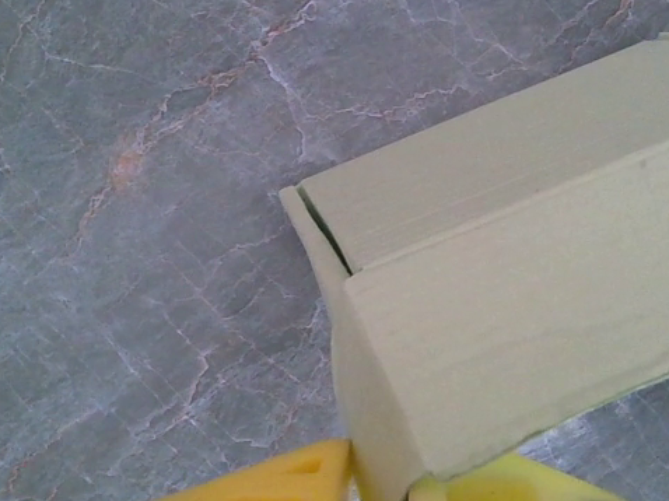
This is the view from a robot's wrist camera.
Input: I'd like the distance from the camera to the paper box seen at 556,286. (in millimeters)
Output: Roughly 96 mm from the viewpoint.
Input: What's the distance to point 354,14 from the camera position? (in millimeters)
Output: Close to 197 mm.
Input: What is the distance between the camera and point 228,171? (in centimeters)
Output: It's roughly 19.9 cm from the lens.
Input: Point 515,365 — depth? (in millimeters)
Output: It's roughly 85 mm from the lens.
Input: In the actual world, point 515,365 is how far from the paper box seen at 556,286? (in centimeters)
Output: 1.9 cm
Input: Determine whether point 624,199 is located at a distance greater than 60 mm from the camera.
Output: Yes.
